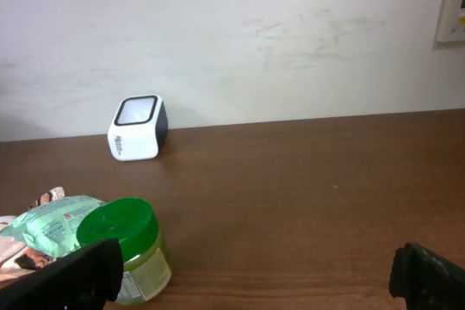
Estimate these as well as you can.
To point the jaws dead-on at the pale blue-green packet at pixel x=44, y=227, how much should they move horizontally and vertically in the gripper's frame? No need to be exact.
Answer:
Go 22 centimeters to the left and 12 centimeters down.
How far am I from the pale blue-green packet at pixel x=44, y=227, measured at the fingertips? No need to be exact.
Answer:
About 29 centimeters straight-line.
